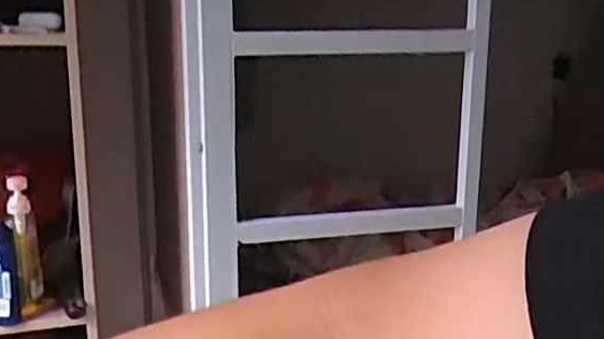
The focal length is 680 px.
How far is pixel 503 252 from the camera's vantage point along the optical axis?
0.253 metres

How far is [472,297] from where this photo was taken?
244 millimetres

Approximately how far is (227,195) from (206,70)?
0.177 metres

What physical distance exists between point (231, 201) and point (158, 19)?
105.4cm

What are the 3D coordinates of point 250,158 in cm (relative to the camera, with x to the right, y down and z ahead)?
(-11.1, -2.3, 149.3)

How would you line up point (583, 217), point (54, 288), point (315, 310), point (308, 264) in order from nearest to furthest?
point (583, 217) → point (315, 310) → point (54, 288) → point (308, 264)

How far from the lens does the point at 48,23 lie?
4.102 ft

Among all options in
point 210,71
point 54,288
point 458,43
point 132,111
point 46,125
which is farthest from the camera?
point 132,111

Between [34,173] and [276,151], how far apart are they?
0.472 metres

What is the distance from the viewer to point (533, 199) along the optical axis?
1.997 meters

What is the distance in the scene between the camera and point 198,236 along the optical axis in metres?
1.032

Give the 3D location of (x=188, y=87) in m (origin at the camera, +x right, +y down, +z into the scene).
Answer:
(-0.163, -0.118, 0.987)

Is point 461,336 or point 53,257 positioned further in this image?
point 53,257

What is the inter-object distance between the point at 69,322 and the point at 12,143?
0.351 m

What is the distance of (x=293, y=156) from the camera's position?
1.404 m

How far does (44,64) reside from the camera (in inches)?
44.22

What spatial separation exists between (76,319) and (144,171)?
2.469ft

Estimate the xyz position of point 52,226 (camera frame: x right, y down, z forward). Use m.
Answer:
(-0.533, 0.122, 1.465)

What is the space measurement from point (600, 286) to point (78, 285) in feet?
3.777

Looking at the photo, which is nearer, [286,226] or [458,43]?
[286,226]

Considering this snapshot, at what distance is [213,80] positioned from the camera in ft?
3.088

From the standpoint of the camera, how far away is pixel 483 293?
0.243 metres

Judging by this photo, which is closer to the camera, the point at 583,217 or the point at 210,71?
the point at 583,217
